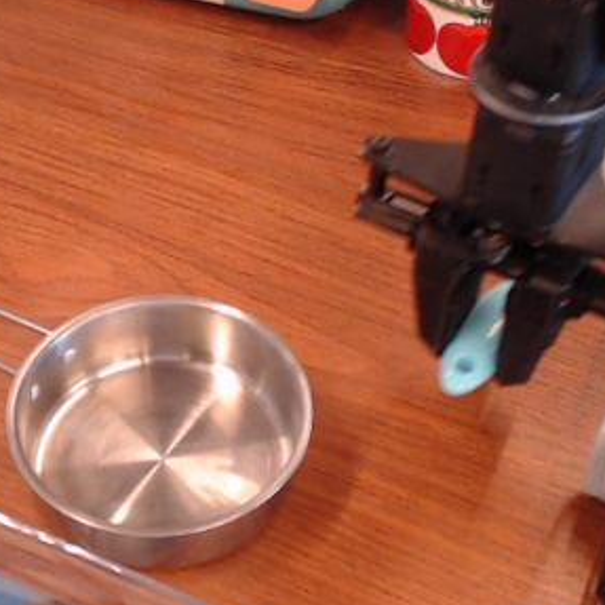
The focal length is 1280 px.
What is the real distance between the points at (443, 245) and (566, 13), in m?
0.092
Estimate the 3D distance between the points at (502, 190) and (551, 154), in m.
0.022
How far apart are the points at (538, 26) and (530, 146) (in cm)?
3.7
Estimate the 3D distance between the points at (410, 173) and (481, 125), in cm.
3.6
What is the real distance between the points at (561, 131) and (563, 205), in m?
0.037
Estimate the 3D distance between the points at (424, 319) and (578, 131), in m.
0.092
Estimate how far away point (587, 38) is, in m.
0.318
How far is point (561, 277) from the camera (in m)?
0.375
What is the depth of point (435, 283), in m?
0.400
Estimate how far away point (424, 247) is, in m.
0.392
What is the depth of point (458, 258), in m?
0.392
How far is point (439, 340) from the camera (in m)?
0.418
